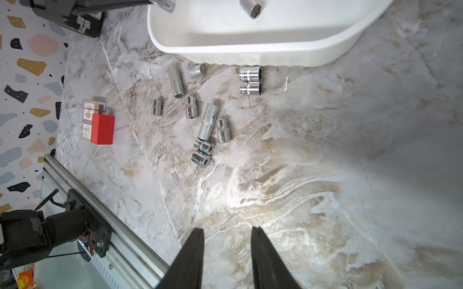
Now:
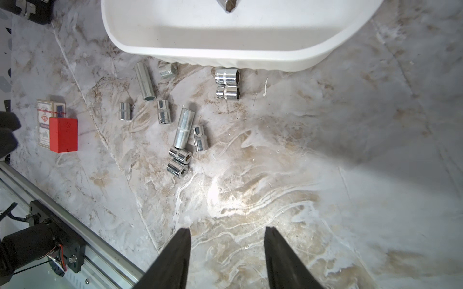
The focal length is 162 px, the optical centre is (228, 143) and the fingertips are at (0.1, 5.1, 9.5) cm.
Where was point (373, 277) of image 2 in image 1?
[399, 275]
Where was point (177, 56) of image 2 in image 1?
[207, 54]
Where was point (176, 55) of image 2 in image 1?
[207, 52]
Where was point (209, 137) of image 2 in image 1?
[232, 130]
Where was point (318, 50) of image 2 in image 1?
[336, 39]
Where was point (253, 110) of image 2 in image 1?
[273, 105]
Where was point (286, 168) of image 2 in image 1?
[306, 159]
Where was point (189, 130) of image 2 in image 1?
[213, 123]
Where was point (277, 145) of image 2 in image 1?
[296, 136]
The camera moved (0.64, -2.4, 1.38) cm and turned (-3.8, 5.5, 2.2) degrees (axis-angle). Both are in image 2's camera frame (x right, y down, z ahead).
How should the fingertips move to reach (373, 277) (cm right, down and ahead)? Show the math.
Same point in image 1: (399, 275)
Lens distortion: small
With the camera's turn undone = (399, 275) rotated by (3.8, -5.5, -2.2) degrees = (366, 242)
Parallax in y = 242 - 277 = -35 px
Pixels from centre = 242 - 143 = 99 px
Depth = (focal length * move down - pixels from centre * move ahead) / parallax = (162 * (-2.4) - 99 * 1.38) / (-35) = (-388.8 - 136.62) / (-35) = -525.42 / (-35) = 15.0 cm
Right of the camera ~ 13.4 cm
Down from the camera ~ 11.6 cm
Offset = (right, down, depth) - fingertips = (13.4, 11.6, 15.0) - (0.1, 5.1, 9.5) = (13.3, 6.5, 5.5) cm
Between the fingers? no
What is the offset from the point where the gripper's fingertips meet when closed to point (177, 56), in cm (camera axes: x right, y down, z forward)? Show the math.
Same point in image 1: (207, 54)
Lens distortion: small
With the camera's turn undone = (207, 54) rotated by (3.8, -5.5, -2.2) degrees = (186, 39)
Parallax in y = 39 - 56 = -17 px
Pixels from centre = 39 - 143 = -104 px
Depth = (focal length * move down - pixels from centre * move ahead) / parallax = (162 * (-2.4) - (-104) * 1.38) / (-17) = (-388.8 - (-143.52)) / (-17) = -245.28 / (-17) = 14.4 cm
Right of the camera ~ -4.5 cm
Down from the camera ~ -7.2 cm
Offset = (right, down, depth) - fingertips = (-4.5, -7.2, 14.4) - (0.1, 5.1, 9.5) = (-4.6, -12.3, 4.9) cm
Between the fingers? no
